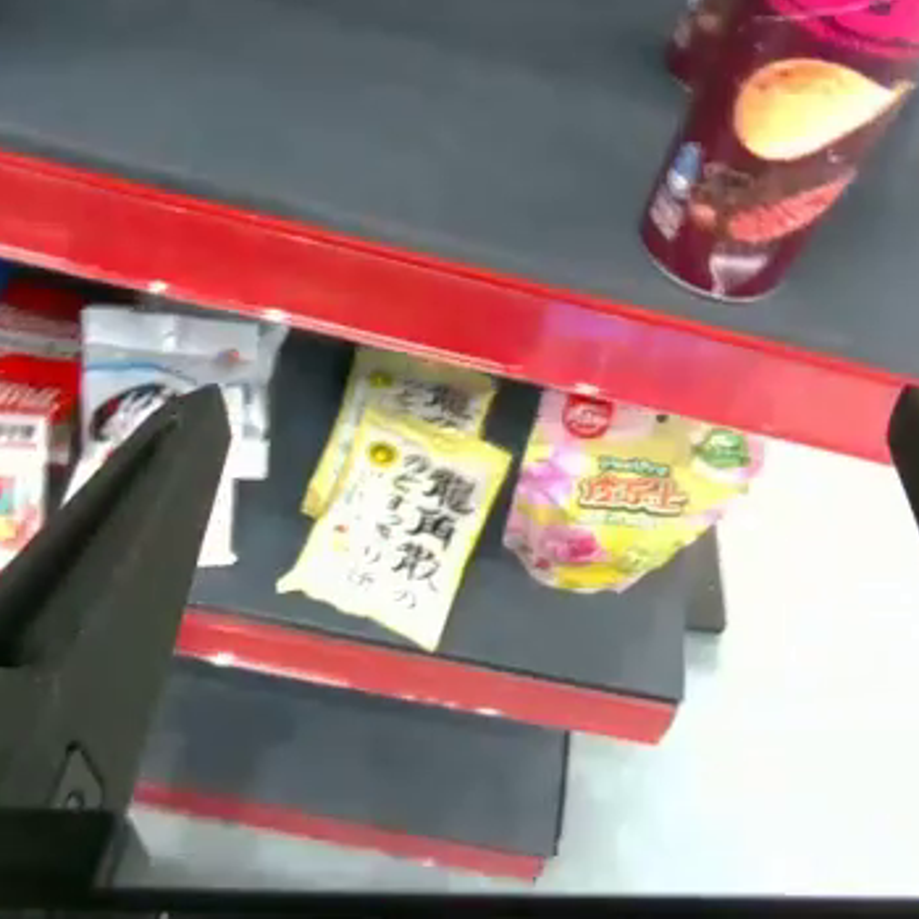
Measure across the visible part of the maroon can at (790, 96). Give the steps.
Physical size ≈ 5.9 cm
Opposite edges: (721, 47), (866, 150)
Size in pixels = √((866 - 721)² + (150 - 47)²) = 178 px
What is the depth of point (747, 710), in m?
1.262
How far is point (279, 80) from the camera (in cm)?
37.0
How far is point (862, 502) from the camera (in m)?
1.501
